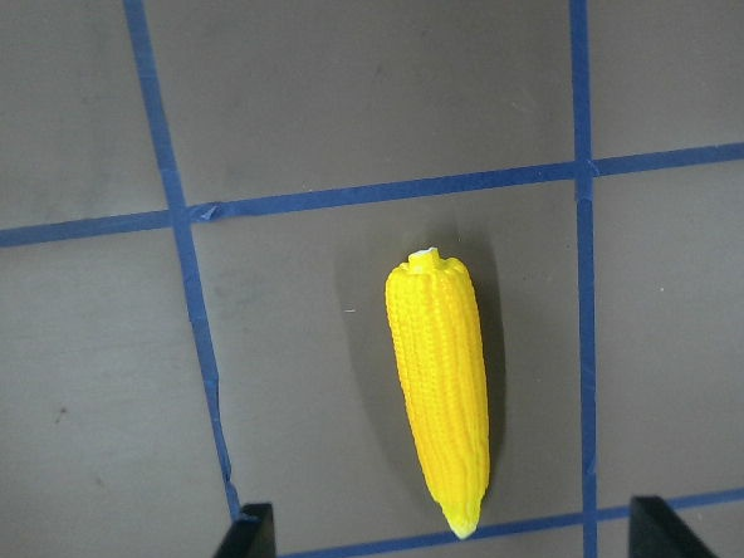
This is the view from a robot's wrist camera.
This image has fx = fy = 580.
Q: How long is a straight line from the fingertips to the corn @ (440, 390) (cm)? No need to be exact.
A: About 17 cm from the corn @ (440, 390).
